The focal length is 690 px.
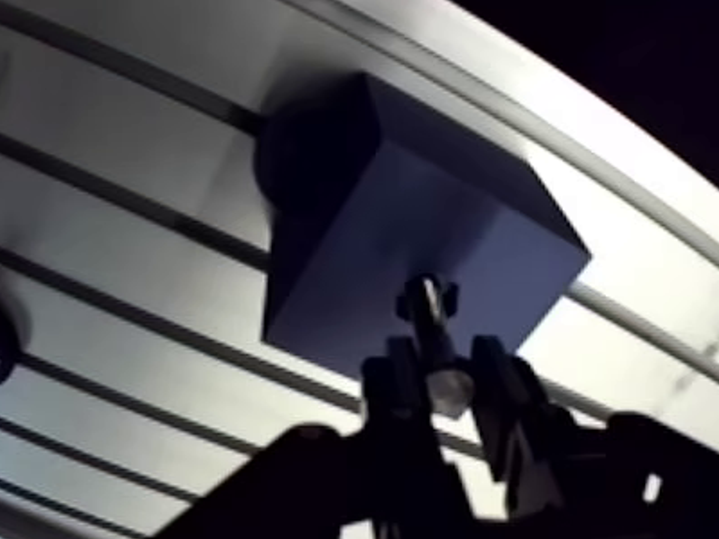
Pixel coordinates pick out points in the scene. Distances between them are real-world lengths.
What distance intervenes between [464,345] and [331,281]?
48 millimetres

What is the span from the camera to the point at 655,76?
9.67 inches

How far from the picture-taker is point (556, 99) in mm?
248

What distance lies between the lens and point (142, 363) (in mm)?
299

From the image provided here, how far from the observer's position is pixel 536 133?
0.26 m

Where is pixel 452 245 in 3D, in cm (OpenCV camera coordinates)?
(2.6, -0.7, 19.6)

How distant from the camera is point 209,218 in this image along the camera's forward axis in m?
0.26

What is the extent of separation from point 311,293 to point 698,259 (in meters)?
0.19

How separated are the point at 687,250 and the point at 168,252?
0.736 ft

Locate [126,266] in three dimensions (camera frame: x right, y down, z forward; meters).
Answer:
(-0.095, -0.002, 0.272)

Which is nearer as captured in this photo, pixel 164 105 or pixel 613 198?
pixel 164 105

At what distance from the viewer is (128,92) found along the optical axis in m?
0.24

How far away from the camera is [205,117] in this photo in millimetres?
243

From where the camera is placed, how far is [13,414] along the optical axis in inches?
12.21

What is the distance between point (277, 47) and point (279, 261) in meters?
0.07

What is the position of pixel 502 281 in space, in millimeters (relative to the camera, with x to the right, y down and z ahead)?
(43, 3, 203)

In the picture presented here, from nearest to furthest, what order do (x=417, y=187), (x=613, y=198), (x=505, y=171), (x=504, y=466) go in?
1. (x=504, y=466)
2. (x=417, y=187)
3. (x=505, y=171)
4. (x=613, y=198)

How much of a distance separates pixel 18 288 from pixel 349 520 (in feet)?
0.68

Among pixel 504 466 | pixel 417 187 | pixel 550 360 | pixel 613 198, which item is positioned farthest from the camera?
pixel 550 360

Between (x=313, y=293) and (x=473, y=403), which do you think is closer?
(x=473, y=403)

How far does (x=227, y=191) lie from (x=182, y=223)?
0.085ft

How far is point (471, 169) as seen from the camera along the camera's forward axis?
0.20 meters

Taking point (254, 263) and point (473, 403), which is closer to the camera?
point (473, 403)
